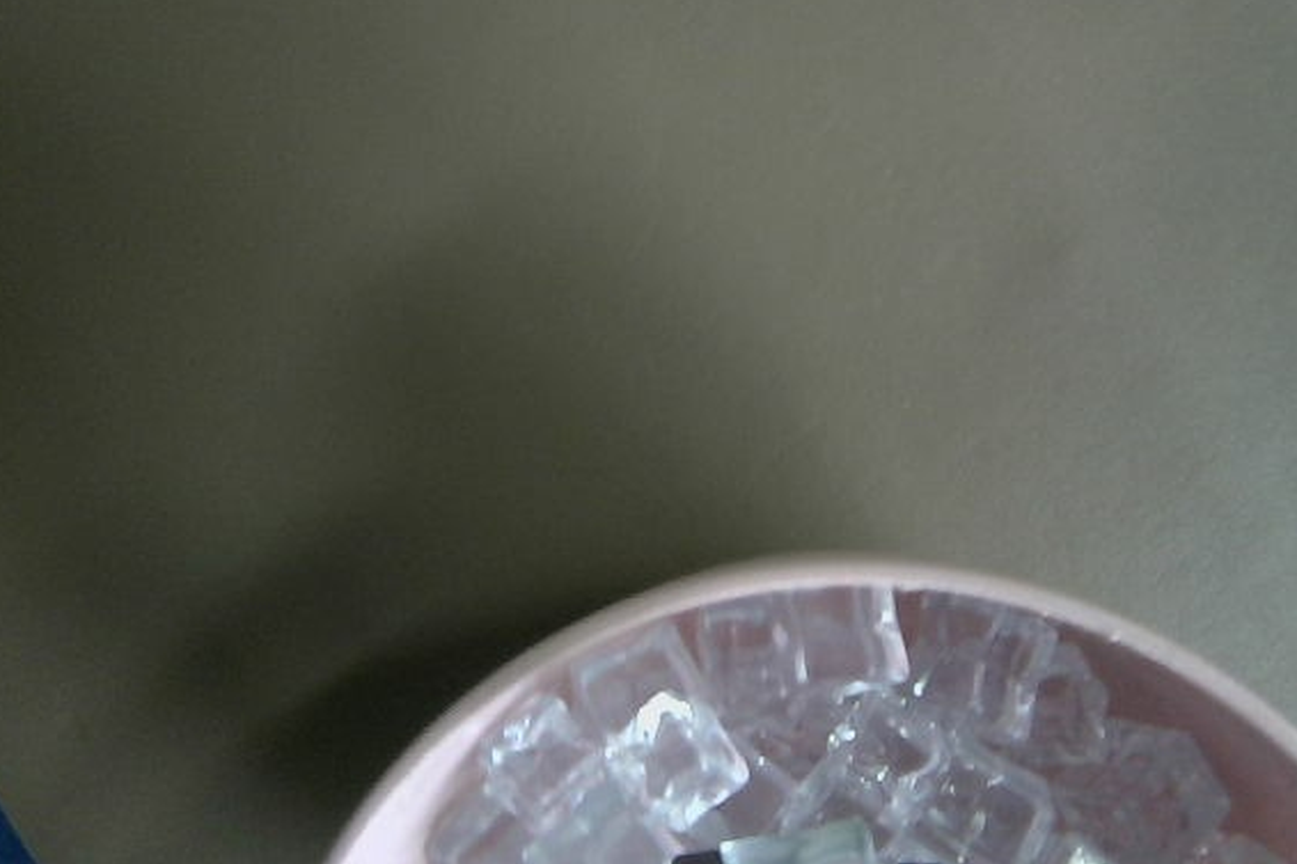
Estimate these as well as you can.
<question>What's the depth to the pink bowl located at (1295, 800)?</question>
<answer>~0.181 m.</answer>
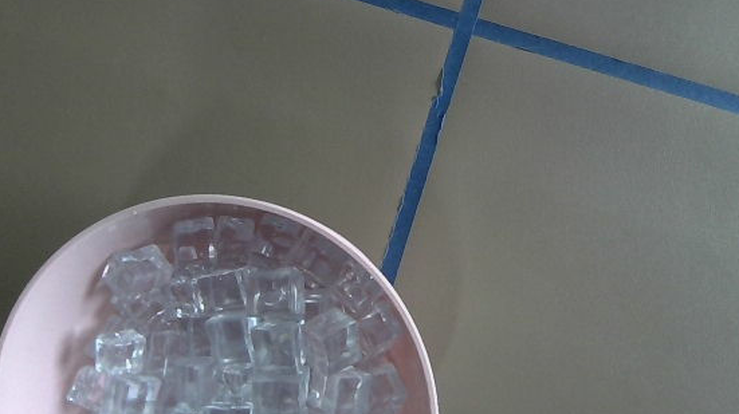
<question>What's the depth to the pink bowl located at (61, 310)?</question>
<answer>~0.303 m.</answer>
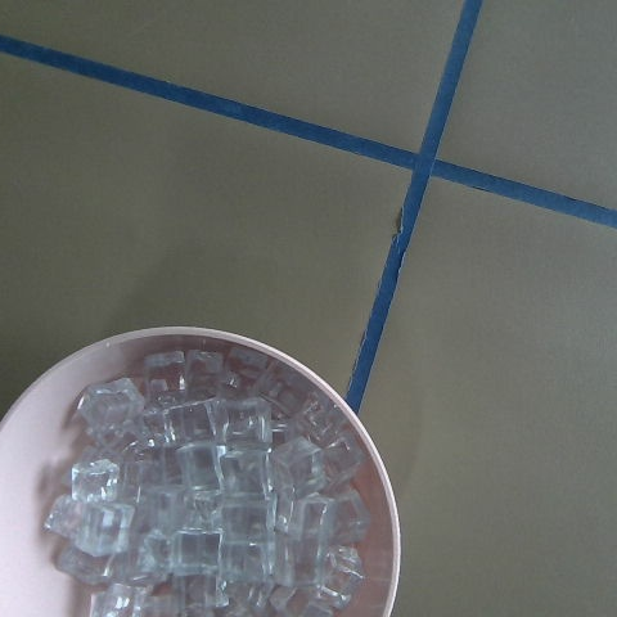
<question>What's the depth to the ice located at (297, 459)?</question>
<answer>~0.309 m.</answer>
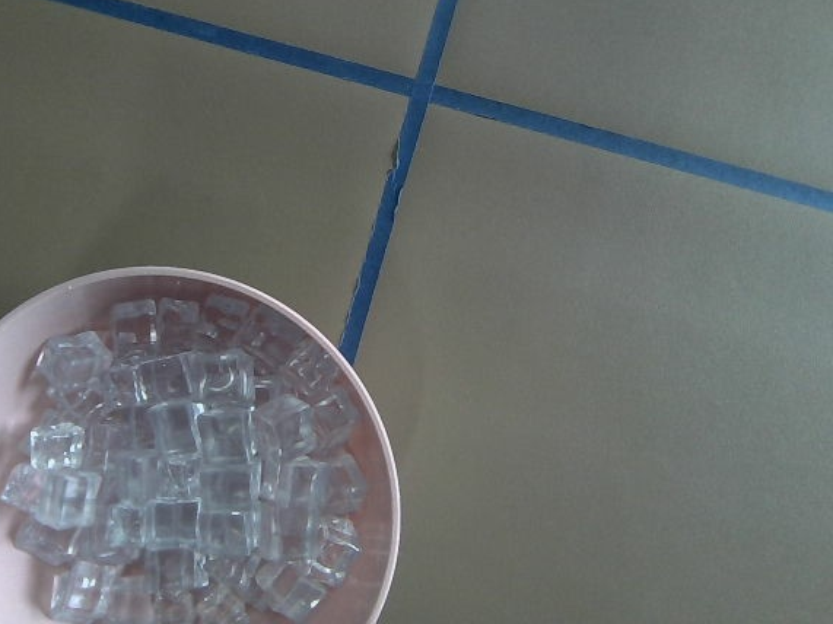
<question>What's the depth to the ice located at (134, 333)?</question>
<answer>~0.320 m.</answer>
